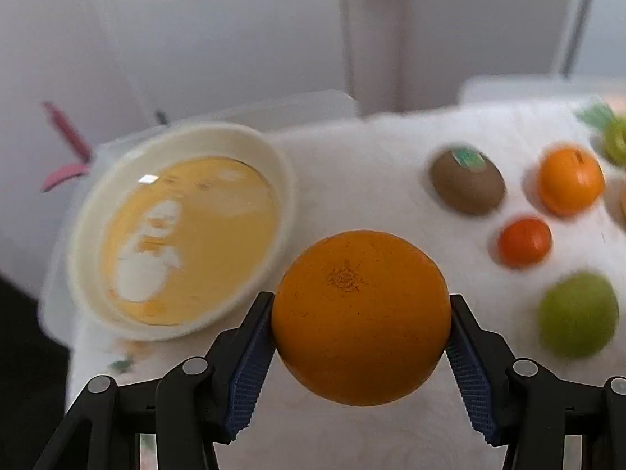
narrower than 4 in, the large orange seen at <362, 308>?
Yes
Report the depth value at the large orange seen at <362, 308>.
It's 3.4 in away.
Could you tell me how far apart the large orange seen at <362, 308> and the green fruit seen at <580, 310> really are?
That's roughly 5.5 in.
